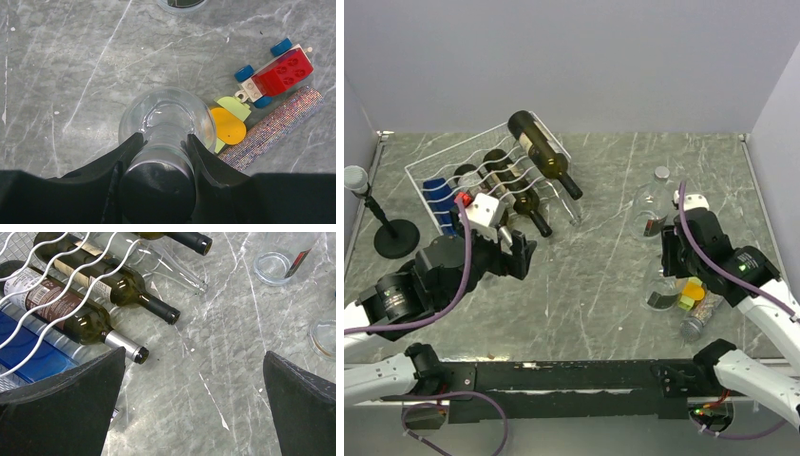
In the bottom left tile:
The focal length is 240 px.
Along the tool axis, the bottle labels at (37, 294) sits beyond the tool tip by 0.192 m.
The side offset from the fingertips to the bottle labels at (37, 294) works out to 0.260 m to the left.
